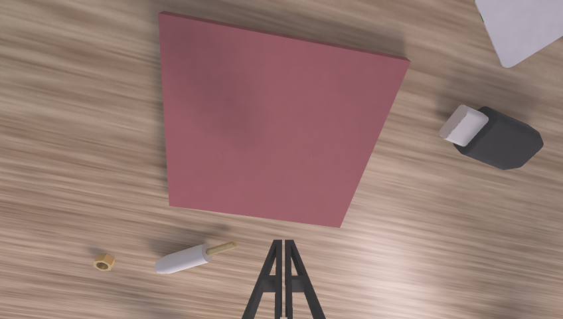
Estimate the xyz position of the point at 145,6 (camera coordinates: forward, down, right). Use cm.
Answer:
(9.8, -5.1, -4.6)

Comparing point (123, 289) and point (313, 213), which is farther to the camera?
point (123, 289)

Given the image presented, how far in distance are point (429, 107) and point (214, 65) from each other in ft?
0.282

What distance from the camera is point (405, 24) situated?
101mm

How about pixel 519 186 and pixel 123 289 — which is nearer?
pixel 519 186

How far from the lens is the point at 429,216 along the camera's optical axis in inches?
6.08

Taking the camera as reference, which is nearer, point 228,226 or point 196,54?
point 196,54

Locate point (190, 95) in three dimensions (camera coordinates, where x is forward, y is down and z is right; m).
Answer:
(0.111, -0.024, -0.035)

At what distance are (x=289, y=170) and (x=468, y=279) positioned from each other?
0.481 ft

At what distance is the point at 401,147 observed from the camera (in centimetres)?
13.0

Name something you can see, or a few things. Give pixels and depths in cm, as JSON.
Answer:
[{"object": "nut", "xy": [103, 262], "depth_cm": 17.0}, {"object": "tile", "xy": [269, 119], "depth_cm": 11.6}, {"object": "plug", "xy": [190, 257], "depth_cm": 16.1}]

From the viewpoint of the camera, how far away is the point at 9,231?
16.3 cm

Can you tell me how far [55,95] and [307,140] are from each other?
10.3 centimetres

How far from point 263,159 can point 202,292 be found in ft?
0.401

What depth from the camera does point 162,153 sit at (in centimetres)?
13.2

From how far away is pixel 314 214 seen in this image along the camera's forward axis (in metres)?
0.146

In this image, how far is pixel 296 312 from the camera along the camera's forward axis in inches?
8.28

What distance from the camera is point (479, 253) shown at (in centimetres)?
17.1
